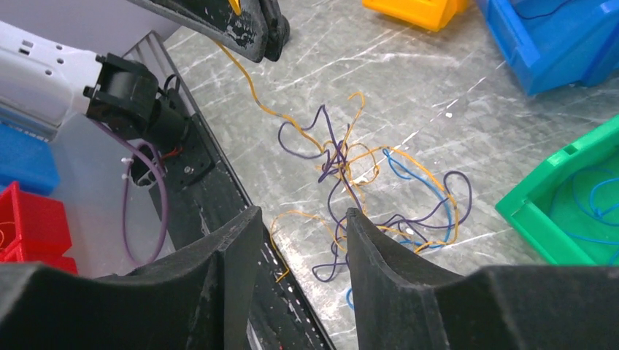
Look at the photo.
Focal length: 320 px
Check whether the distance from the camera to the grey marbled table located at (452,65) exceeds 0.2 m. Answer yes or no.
yes
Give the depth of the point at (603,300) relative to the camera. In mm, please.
31
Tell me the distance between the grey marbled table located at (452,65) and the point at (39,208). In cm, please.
66
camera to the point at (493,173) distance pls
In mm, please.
324
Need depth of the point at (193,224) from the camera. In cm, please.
44
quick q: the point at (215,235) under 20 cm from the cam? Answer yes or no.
yes
